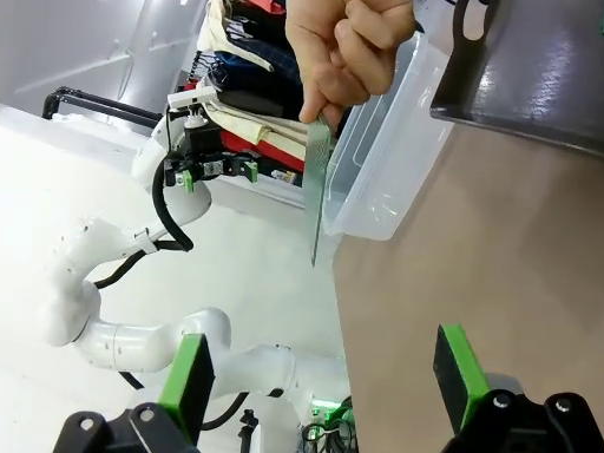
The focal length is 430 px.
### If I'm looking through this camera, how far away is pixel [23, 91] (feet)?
7.1 feet

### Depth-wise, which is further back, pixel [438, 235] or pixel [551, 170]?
pixel [438, 235]

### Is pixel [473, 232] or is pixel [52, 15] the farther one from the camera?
pixel [52, 15]

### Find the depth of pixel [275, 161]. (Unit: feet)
6.9 feet

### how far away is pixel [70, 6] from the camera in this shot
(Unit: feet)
7.5 feet

